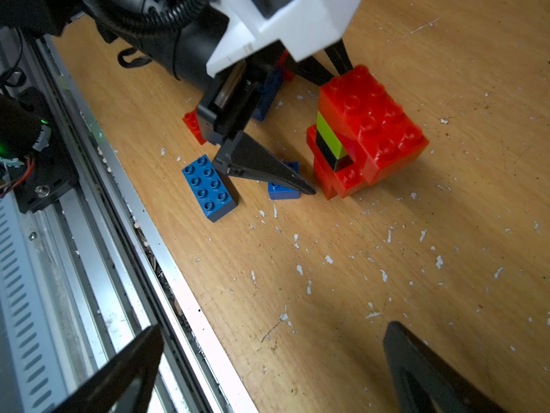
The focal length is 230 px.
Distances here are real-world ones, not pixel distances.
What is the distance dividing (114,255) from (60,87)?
0.310 metres

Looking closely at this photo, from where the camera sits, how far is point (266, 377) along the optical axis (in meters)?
0.199

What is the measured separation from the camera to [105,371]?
0.073 meters

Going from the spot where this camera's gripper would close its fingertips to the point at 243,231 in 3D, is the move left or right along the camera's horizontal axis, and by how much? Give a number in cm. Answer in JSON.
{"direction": "left", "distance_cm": 3.0}

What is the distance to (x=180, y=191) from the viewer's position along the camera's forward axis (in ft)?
0.870

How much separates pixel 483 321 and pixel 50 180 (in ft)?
1.551

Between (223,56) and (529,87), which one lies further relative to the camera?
(529,87)

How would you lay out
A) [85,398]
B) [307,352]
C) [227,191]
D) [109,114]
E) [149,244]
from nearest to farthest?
[85,398]
[307,352]
[227,191]
[149,244]
[109,114]

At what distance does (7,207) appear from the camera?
28.1 centimetres

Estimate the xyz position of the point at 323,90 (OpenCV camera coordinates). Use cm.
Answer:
(3.0, -6.7, 14.5)

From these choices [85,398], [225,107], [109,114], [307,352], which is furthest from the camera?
[109,114]

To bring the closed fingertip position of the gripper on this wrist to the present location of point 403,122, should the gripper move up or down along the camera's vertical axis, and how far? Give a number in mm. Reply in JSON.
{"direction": "up", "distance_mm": 93}

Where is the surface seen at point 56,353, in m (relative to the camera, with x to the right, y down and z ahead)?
(-0.212, 0.133, 0.218)

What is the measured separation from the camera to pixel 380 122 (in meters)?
0.131

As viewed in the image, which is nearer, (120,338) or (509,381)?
(509,381)

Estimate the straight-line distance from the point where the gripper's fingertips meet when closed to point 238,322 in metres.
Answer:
0.133

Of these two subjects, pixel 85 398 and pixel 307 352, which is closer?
pixel 85 398

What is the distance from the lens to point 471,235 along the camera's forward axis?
215 millimetres

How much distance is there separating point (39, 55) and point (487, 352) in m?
0.715

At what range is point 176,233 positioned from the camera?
250 millimetres

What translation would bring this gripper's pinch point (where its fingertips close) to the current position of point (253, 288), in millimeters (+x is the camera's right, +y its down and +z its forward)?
(-19, 23, 127)

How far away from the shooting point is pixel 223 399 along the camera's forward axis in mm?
214

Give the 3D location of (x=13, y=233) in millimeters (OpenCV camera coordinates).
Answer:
(-316, 31, 268)

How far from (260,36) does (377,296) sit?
20.5cm

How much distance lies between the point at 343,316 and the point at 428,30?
0.338 metres

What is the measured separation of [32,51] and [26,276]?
380mm

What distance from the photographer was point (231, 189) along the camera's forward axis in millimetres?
258
